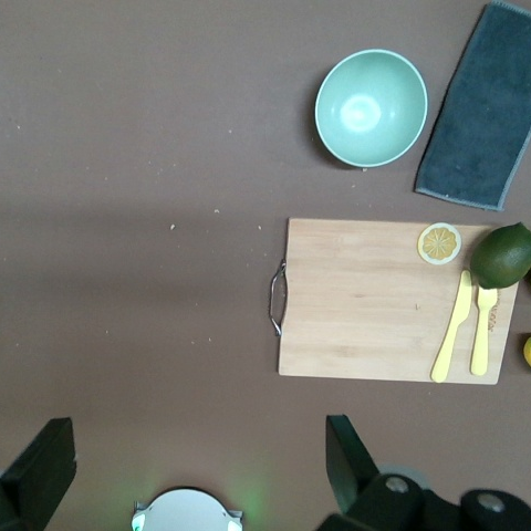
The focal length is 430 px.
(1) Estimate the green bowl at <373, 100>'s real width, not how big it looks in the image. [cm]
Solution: 13
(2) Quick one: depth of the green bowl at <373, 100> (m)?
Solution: 0.54
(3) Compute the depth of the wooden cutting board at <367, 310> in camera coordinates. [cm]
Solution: 61
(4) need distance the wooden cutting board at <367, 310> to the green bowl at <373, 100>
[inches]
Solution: 11
